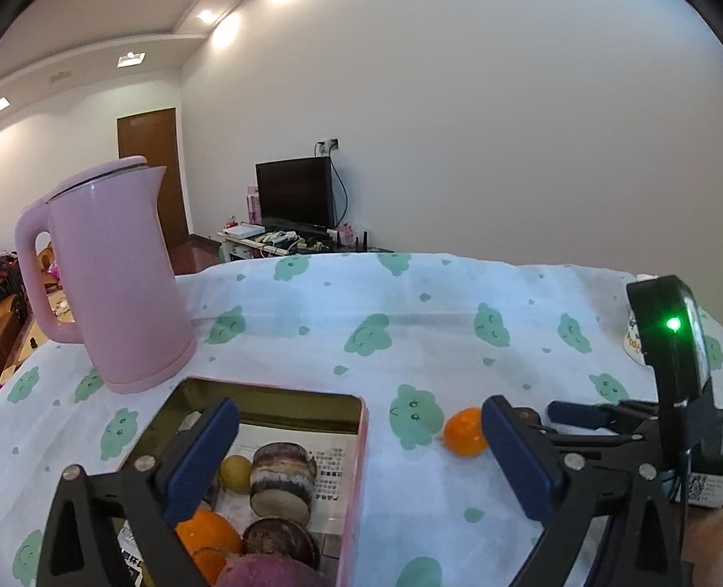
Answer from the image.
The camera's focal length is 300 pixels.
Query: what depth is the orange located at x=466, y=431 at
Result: 18 centimeters.
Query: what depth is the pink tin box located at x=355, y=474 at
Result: 13 centimeters.
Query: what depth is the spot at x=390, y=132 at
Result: 142 centimeters.
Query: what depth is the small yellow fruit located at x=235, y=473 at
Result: 16 centimeters.
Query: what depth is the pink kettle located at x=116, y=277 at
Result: 21 centimeters.
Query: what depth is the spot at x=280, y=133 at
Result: 195 centimeters.
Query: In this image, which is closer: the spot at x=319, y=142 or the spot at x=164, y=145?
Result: The spot at x=319, y=142.
